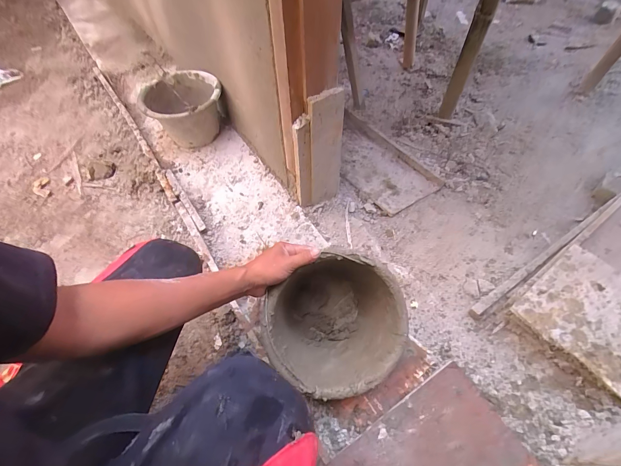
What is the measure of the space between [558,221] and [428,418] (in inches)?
33.83

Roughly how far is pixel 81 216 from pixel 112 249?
18.7 cm

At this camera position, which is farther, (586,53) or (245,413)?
(586,53)

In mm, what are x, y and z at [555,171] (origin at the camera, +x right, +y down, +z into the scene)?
(921, -232, 1136)

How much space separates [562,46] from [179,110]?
192.6 centimetres

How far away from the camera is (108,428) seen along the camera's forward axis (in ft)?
1.26

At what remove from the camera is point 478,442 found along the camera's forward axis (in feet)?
1.76

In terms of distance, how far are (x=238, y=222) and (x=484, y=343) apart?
2.255ft

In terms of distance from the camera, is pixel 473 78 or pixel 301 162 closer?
pixel 301 162

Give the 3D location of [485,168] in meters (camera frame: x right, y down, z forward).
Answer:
(0.681, -0.250, 1.178)

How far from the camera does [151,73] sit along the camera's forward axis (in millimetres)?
1403

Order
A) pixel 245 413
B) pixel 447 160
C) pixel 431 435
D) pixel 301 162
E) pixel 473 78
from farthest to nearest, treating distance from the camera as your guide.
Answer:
pixel 473 78
pixel 447 160
pixel 301 162
pixel 431 435
pixel 245 413

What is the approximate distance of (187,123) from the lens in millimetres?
972

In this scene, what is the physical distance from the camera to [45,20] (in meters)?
1.92

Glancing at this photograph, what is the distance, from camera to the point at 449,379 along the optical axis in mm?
589

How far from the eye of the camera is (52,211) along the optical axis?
91.9cm

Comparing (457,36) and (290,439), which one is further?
(457,36)

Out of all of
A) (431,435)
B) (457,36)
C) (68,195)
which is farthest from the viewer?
(457,36)

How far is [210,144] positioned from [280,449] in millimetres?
925

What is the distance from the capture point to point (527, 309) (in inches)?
25.47

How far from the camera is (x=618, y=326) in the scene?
0.64 meters

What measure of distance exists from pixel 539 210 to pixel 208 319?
1.13 m

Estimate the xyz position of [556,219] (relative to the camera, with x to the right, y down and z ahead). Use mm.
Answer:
(835, -46, 1026)
